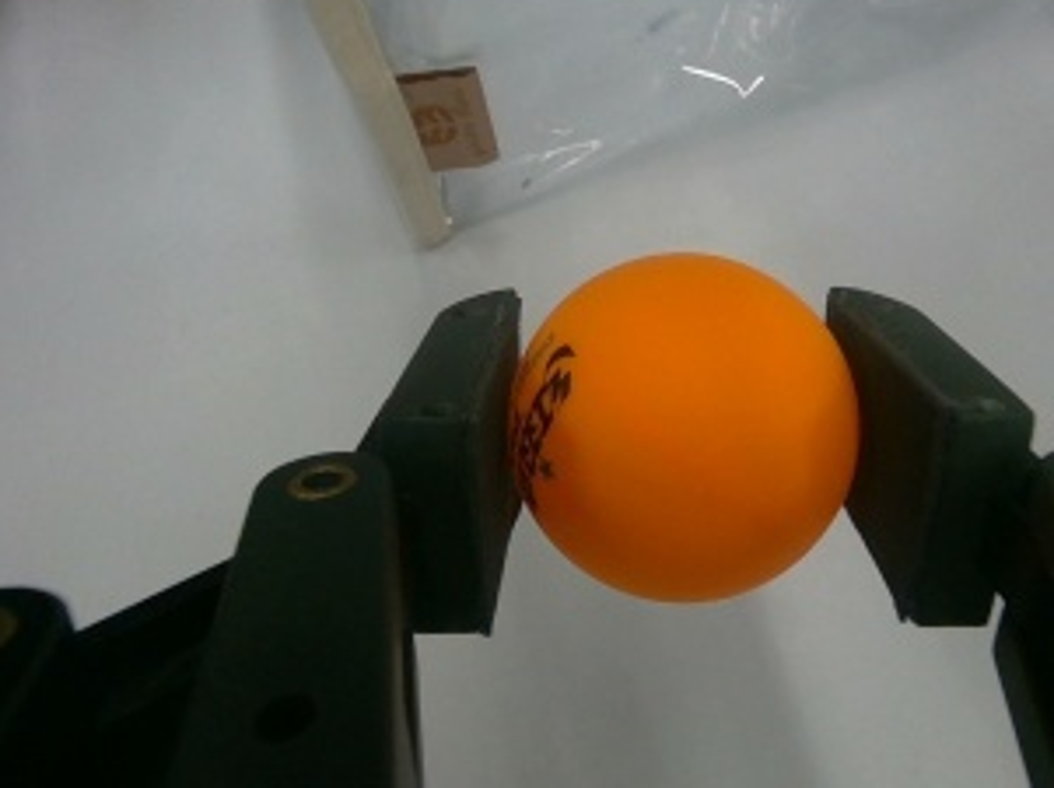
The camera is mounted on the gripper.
Tell me how wide the orange ball at (684, 404) is. Report lengths in millimetres. No need to be exact. Return JSON. -> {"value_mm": 41}
Find the depth of the orange ball at (684, 404). Report lengths in millimetres. No need to be exact. Return JSON. -> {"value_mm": 83}
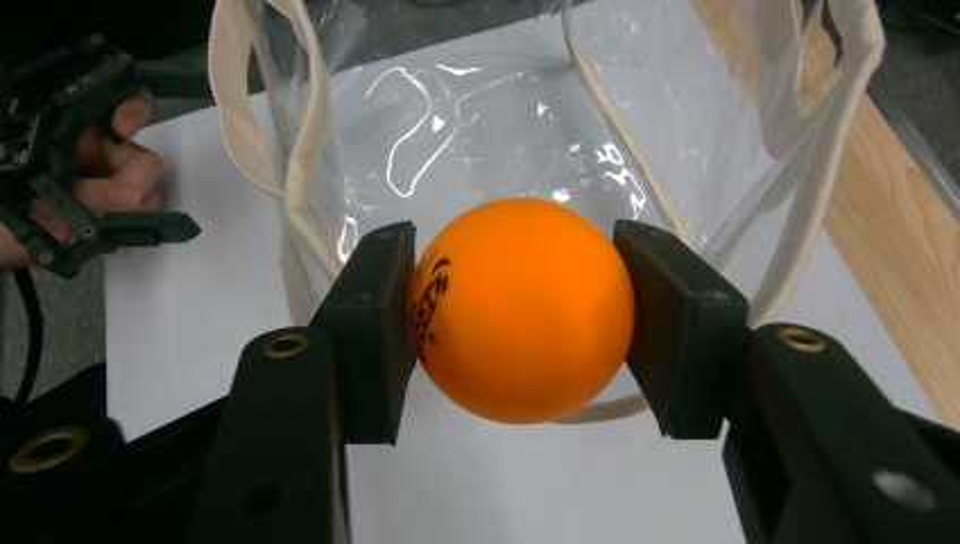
Find the depth of the orange ball at (521, 291). Report lengths in millimetres. No need to be exact. Return JSON. -> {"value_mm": 84}
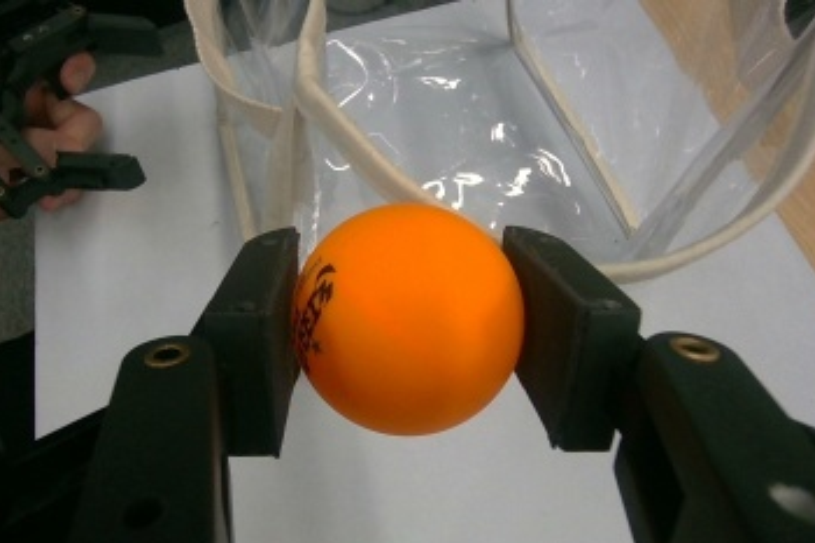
Find the depth of the orange ball at (408, 301). Report lengths in millimetres. No need to be exact. Return JSON. -> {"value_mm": 84}
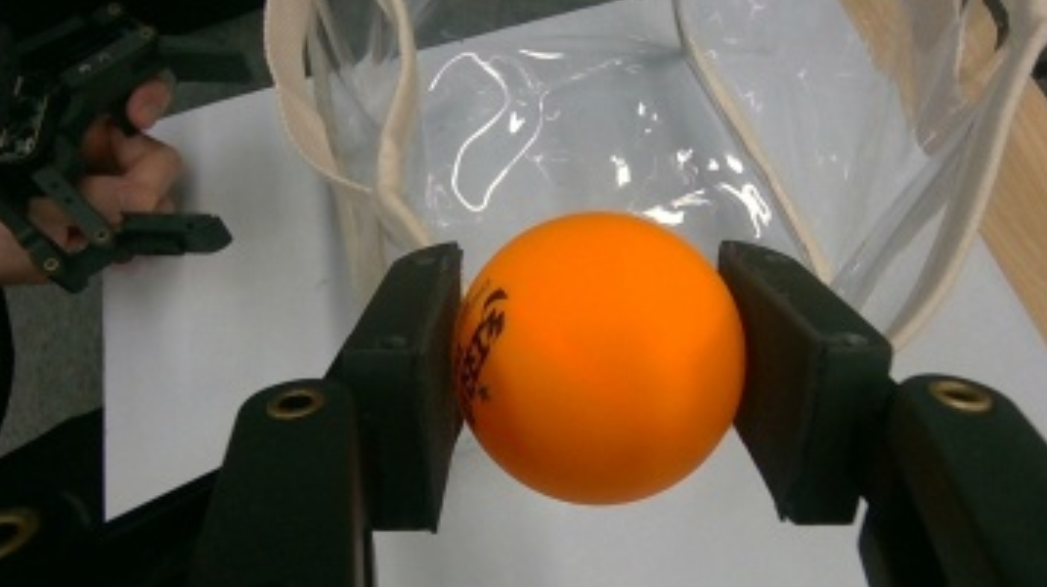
Find the depth of the orange ball at (599, 333). Report lengths in millimetres. No need to be exact. Return JSON. -> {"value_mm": 84}
